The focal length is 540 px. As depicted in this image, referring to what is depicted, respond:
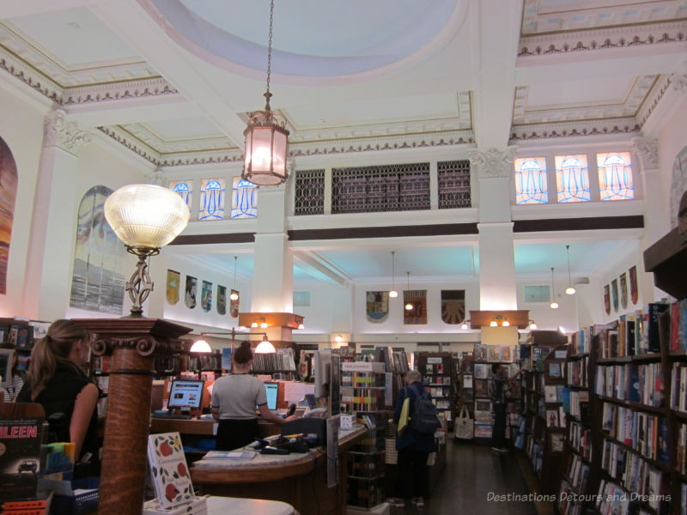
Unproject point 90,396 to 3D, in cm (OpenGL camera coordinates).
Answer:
(-126, -70, -271)

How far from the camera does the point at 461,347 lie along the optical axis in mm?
19500

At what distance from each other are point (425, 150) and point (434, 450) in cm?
660

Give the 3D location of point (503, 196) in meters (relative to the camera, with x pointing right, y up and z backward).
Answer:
(3.18, 1.20, -10.78)

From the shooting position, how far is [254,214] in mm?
12297

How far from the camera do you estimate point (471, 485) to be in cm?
776

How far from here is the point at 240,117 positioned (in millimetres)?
9922

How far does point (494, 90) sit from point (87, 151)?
7.67m

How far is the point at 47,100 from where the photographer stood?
9352mm

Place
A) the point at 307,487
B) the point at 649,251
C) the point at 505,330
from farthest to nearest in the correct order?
the point at 505,330 → the point at 307,487 → the point at 649,251

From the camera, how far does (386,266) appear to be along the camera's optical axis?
17.8 meters

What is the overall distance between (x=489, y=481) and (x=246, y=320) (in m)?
5.83

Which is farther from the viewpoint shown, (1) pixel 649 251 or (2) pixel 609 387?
(2) pixel 609 387

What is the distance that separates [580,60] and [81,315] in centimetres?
942

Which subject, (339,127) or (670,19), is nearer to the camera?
(670,19)

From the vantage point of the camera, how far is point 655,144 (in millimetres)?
10023

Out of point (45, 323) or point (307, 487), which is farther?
point (45, 323)

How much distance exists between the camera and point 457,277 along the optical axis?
1970 centimetres

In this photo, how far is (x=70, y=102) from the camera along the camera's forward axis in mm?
9578

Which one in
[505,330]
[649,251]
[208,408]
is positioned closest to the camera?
[649,251]

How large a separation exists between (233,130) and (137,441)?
8.97 metres

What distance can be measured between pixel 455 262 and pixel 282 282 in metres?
7.37

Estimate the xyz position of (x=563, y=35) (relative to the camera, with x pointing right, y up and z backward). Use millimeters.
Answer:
(3165, 3190, -7793)
